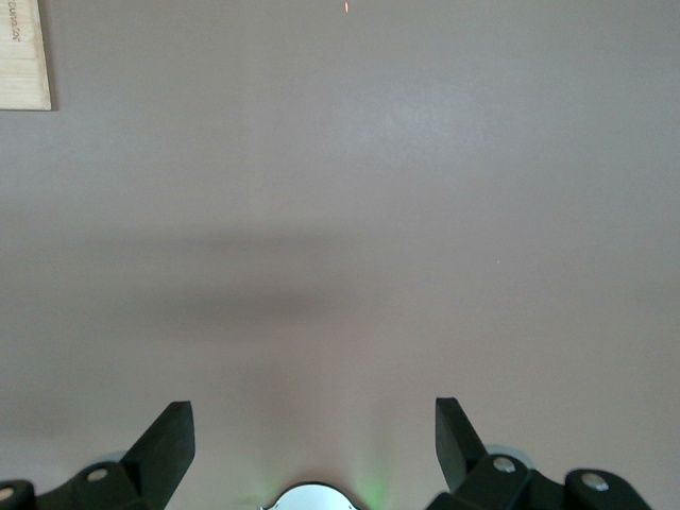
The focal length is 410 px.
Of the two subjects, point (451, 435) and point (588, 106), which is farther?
point (588, 106)

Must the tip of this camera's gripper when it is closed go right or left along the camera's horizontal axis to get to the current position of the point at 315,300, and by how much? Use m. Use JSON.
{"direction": "left", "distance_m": 0.031}

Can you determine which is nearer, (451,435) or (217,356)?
(451,435)

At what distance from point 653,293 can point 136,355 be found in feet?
2.644

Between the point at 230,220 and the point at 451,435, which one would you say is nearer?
the point at 451,435

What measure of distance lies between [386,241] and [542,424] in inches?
15.61

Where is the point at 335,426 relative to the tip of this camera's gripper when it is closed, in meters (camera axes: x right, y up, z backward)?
(-0.001, -0.219, -0.509)

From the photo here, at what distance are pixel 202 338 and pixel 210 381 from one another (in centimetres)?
7.6

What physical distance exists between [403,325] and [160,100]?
18.92 inches

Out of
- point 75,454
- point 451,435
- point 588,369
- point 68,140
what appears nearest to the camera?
point 451,435

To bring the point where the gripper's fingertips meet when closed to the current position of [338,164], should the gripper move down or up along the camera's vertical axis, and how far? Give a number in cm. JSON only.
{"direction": "up", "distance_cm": 19.1}

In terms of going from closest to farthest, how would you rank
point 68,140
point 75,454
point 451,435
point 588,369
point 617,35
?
1. point 451,435
2. point 617,35
3. point 68,140
4. point 588,369
5. point 75,454

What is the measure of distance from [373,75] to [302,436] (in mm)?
568

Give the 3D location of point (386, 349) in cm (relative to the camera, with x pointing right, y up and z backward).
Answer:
(6.8, -14.4, -64.2)

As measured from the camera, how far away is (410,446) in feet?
2.220

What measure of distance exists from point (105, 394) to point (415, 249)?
21.89 inches

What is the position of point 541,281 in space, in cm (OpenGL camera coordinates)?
(29.7, -3.6, -61.3)

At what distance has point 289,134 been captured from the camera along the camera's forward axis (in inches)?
22.78

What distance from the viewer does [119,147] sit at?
0.588 metres

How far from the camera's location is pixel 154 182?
597 mm

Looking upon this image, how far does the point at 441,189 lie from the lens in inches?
23.20

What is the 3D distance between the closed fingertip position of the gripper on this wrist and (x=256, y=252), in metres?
0.471

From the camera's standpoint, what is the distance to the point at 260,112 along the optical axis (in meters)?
0.574

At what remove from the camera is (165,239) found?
61.5 centimetres

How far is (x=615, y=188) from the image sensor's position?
1.910 feet

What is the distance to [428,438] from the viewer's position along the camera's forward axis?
67.2cm

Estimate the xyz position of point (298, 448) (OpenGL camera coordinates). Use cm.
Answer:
(-7.5, -32.1, -68.3)
